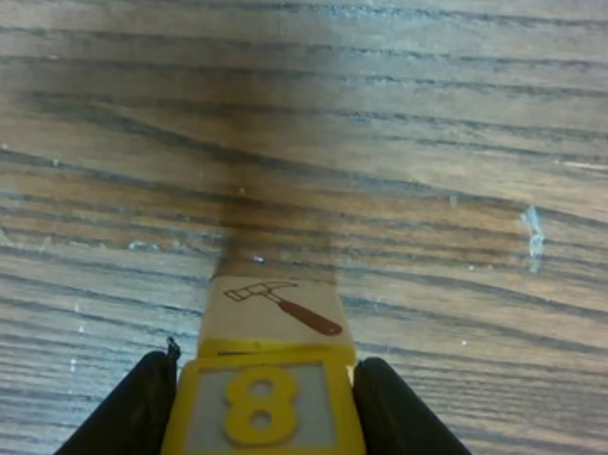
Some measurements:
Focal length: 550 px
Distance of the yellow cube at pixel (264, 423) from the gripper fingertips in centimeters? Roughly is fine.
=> 2
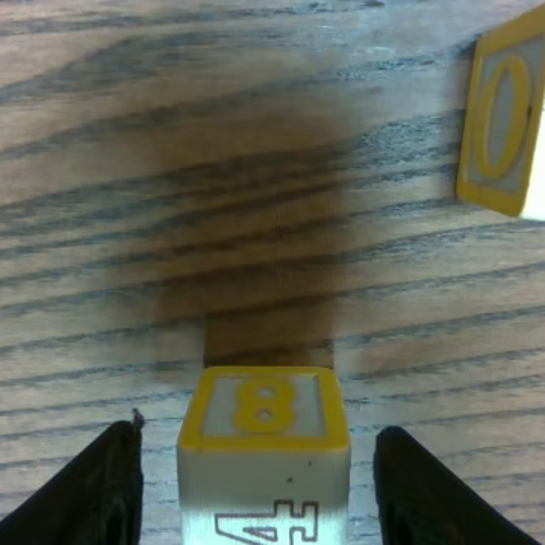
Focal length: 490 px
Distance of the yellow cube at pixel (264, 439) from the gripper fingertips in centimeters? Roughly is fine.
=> 1
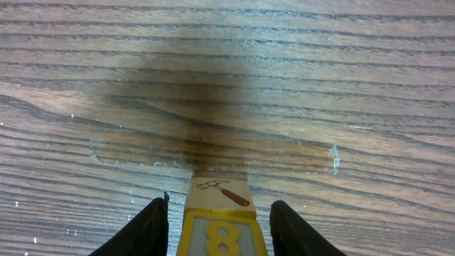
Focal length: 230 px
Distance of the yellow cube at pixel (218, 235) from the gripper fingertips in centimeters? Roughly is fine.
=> 2
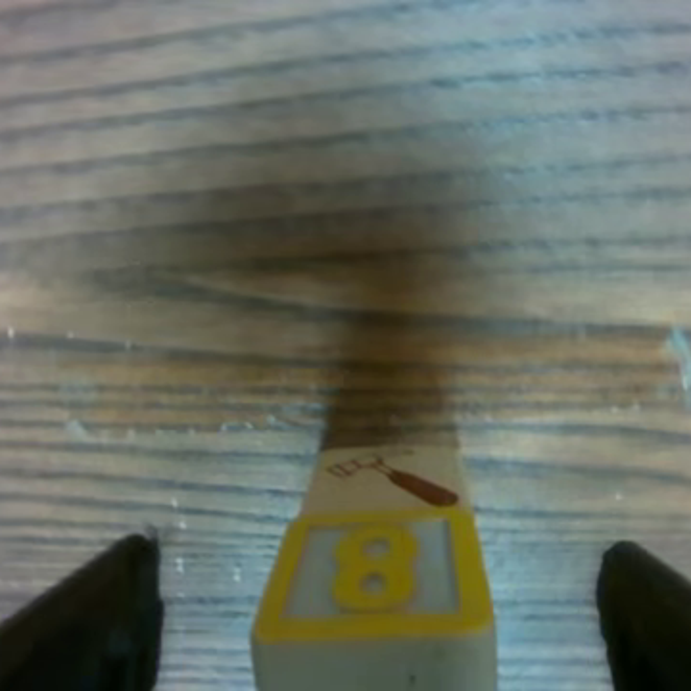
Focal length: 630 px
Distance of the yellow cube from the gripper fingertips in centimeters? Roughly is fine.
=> 2
